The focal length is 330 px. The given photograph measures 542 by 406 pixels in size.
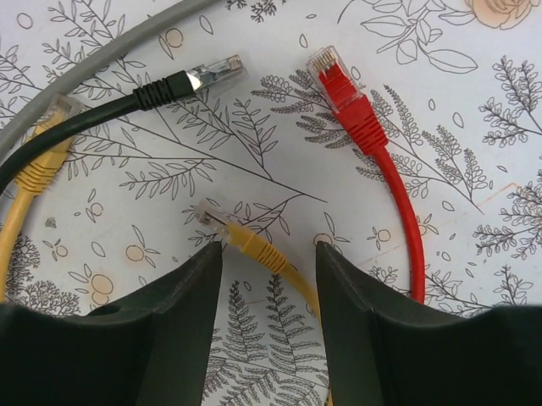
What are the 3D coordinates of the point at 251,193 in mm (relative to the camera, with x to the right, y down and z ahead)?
(-9, -6, 148)

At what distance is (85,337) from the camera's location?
1.79 inches

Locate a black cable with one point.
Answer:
[157, 91]

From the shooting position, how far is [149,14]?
0.439ft

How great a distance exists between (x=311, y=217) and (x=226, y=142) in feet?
0.164

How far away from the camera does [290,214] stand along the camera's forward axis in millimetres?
150

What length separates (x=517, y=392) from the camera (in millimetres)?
32

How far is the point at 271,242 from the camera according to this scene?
153mm

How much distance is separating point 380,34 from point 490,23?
4.3 centimetres

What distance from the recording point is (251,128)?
14.2 cm

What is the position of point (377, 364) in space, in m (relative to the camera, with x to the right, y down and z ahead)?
(0.020, 0.030, 0.062)

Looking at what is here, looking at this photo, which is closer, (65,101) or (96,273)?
(65,101)

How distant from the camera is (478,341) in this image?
0.124ft

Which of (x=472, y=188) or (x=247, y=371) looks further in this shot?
(x=247, y=371)

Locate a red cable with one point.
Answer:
(373, 135)

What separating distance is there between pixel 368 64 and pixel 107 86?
11.0 centimetres

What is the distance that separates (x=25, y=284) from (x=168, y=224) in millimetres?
80

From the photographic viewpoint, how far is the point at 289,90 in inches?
5.45

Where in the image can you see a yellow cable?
(255, 245)

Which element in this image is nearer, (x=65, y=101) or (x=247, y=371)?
(x=65, y=101)
